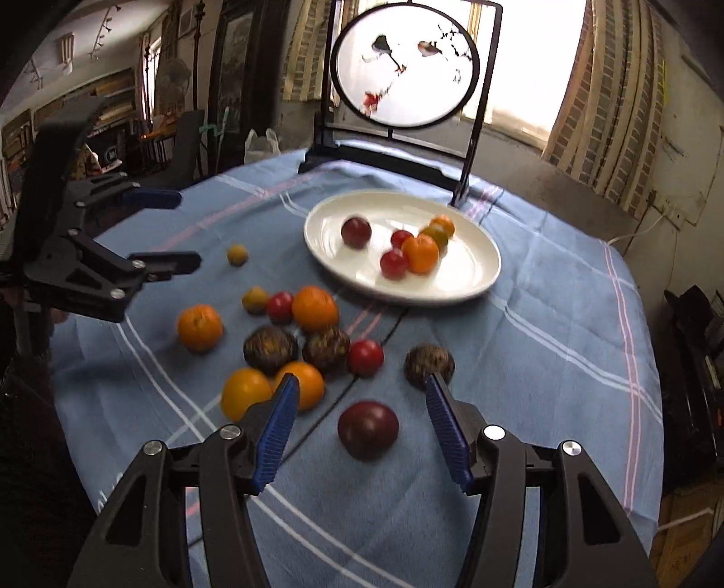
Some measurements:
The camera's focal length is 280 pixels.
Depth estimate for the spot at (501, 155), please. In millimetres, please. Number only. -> 923
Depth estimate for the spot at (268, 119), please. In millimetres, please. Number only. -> 1354
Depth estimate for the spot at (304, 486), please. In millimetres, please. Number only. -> 157
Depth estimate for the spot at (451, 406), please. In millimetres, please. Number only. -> 92
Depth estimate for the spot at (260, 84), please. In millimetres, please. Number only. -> 1131
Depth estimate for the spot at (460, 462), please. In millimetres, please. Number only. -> 70
